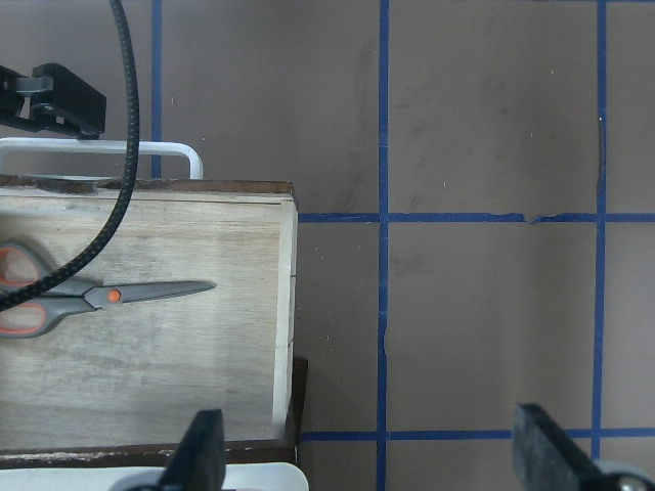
> What lateral offset separates the handle @ (x=12, y=143) from the gripper's fingertips? Use cm. Tell me briefly.
About 25.6 cm to the left, I think.
> How far forward of the tool tip is the handle @ (x=12, y=143), along the tool axis? Use cm. Tell me briefly.
Close to 21.2 cm.
